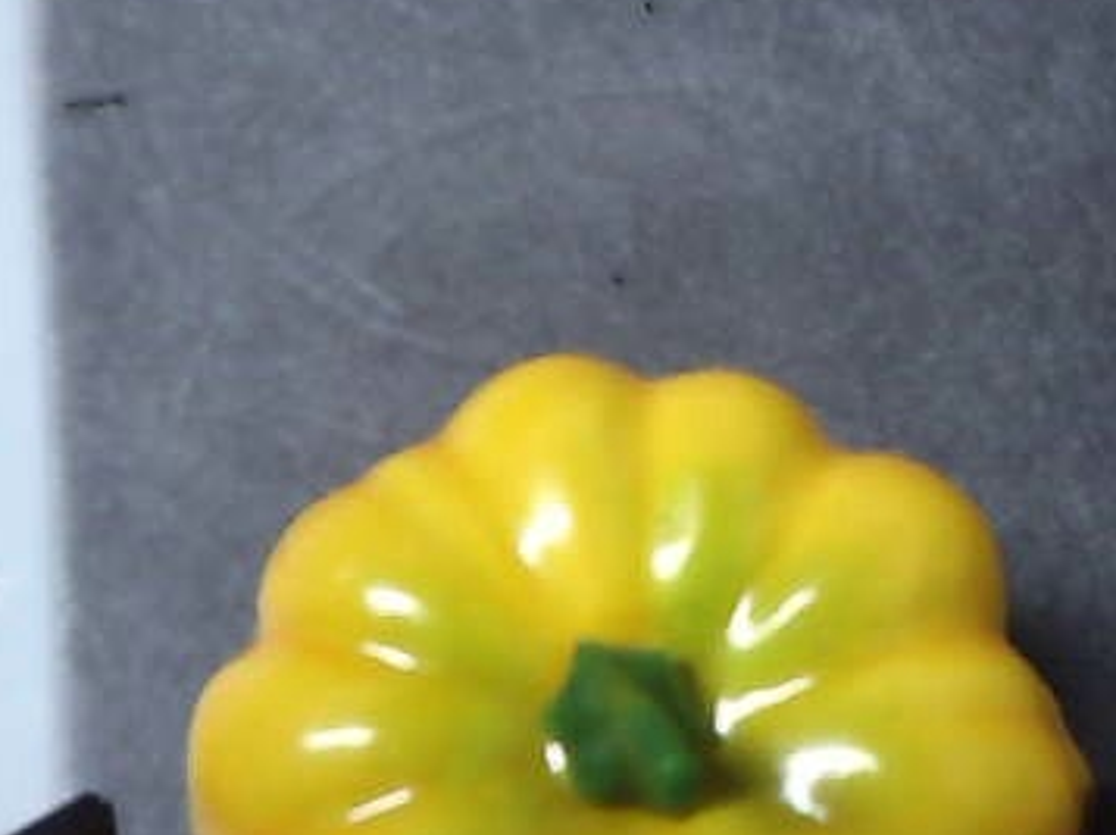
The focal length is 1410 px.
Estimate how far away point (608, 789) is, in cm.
11.0
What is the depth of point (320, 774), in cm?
11.5
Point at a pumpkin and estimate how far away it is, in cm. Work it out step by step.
Position in the image: (623, 799)
Edges: (193, 789), (1081, 814)
Apparent size = √((1081 − 193)² + (814 − 789)²) = 888 px
Physical size ≈ 7.4 cm
Distance = focal length × physical size ÷ apparent size = 1410 × 7.4 ÷ 888 = 11.8 cm
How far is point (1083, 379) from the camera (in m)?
0.178
